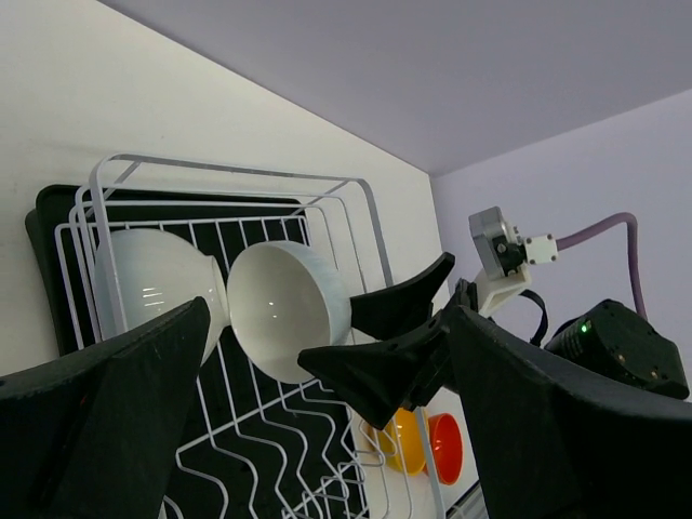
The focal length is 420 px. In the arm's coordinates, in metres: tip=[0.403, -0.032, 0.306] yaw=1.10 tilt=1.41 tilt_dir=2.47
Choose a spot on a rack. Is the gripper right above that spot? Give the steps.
Rack: at (351, 483)
Where the gripper would land: (34, 381)
Error right in the image ≈ 0.337 m
Error up in the image ≈ -0.078 m
Image right, in the arm's axes = (cos(yaw), sin(yaw)) = (cos(1.10), sin(1.10)) = (0.454, 0.891)
Image up, in the arm's axes = (-sin(yaw), cos(yaw)) = (-0.891, 0.454)
Move = error right * image right + error up * image up = 0.337 * (0.454, 0.891) + (-0.078) * (-0.891, 0.454) = (0.222, 0.265) m
Goal = tip + move = (0.403, -0.032) + (0.222, 0.265) = (0.625, 0.233) m
Length of the move = sqrt(0.222^2 + 0.265^2) = 0.346 m
Lined up (within 0.02 m)? 0.346 >= 0.02, so no
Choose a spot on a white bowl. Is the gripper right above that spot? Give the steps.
White bowl: at (289, 303)
Where the gripper would land: (34, 381)
Error right in the image ≈ 0.112 m
Error up in the image ≈ 0.063 m
Image right, in the arm's axes = (cos(yaw), sin(yaw)) = (cos(1.10), sin(1.10)) = (0.454, 0.891)
Image up, in the arm's axes = (-sin(yaw), cos(yaw)) = (-0.891, 0.454)
Move = error right * image right + error up * image up = 0.112 * (0.454, 0.891) + 0.063 * (-0.891, 0.454) = (-0.005, 0.128) m
Goal = tip + move = (0.403, -0.032) + (-0.005, 0.128) = (0.398, 0.096) m
Length of the move = sqrt((-0.005)^2 + 0.128^2) = 0.128 m
Lined up (within 0.02 m)? 0.128 >= 0.02, so no
